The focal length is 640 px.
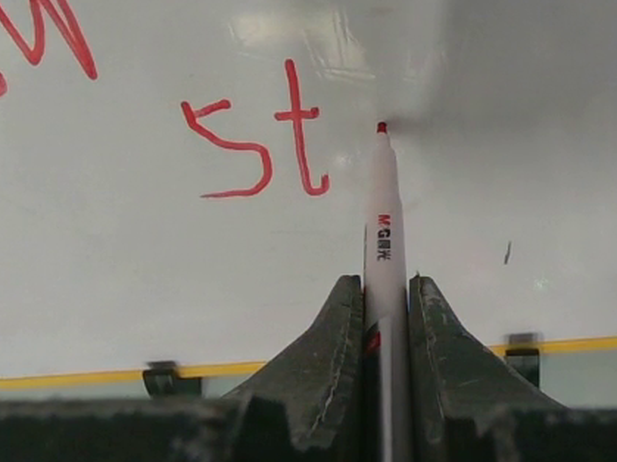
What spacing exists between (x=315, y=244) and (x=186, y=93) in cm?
6.8

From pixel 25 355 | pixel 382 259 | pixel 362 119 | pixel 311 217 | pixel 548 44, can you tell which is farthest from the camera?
pixel 25 355

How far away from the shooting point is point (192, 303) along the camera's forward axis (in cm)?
25.1

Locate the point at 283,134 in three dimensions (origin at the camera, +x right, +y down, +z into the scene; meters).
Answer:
(-0.007, -0.030, 0.198)

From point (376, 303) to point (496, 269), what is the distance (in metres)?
0.115

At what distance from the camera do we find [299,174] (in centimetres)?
20.7

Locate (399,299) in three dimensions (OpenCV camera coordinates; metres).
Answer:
(0.018, 0.014, 0.126)

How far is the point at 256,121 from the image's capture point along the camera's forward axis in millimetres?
196

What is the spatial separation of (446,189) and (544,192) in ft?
0.107

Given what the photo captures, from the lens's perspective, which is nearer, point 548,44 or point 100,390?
point 548,44

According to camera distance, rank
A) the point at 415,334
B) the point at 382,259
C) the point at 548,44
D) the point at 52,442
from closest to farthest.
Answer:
the point at 52,442
the point at 415,334
the point at 382,259
the point at 548,44

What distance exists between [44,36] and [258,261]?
9.8cm

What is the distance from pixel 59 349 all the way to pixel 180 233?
0.296 feet

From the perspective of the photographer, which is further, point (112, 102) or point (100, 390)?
point (100, 390)

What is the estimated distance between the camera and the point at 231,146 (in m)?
0.203

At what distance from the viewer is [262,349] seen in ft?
0.877

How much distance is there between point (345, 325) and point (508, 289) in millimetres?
142

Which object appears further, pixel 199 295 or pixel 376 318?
pixel 199 295

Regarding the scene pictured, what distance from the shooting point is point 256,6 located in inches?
6.83

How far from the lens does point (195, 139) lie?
0.666 feet

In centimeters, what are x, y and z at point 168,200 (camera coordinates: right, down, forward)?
(-4.6, -1.0, 22.0)

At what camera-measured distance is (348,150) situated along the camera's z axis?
199 millimetres

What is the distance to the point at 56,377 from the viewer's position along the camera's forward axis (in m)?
0.288
